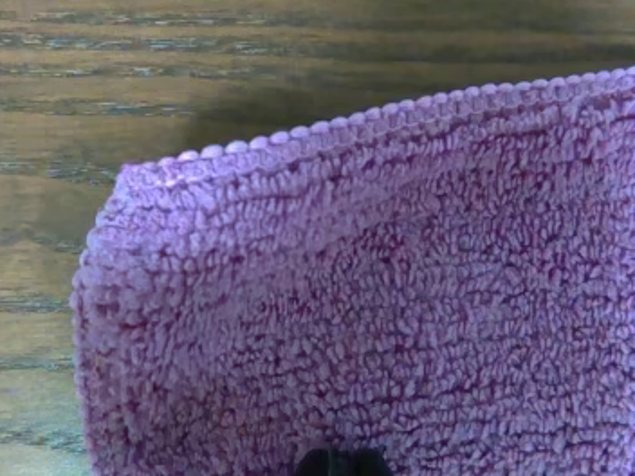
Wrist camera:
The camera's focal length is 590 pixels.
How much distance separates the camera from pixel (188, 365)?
Roughly 0.092 m

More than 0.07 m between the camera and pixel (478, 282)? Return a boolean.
True

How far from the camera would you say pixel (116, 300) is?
Roughly 0.091 m

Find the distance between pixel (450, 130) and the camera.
Roughly 0.094 m

